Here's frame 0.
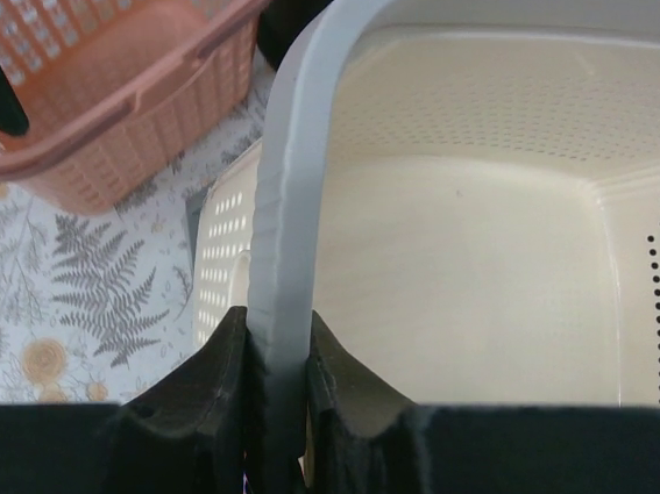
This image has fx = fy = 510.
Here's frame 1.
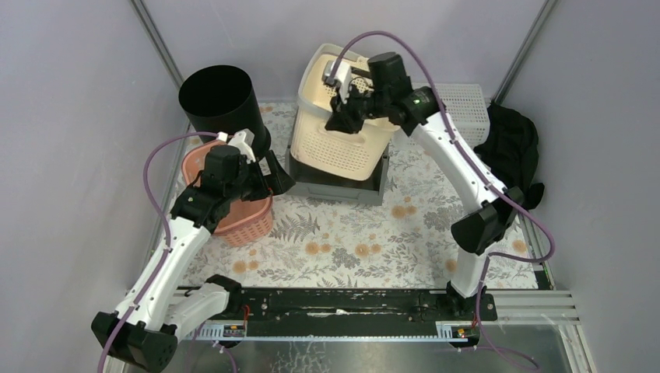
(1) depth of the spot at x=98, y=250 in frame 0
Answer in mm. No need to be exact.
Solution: 458
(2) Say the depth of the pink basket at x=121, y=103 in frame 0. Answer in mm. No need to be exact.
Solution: 322
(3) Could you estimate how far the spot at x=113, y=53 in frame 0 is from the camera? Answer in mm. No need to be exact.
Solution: 509
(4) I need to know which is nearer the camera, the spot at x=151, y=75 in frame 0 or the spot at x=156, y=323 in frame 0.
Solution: spot at x=151, y=75 in frame 0
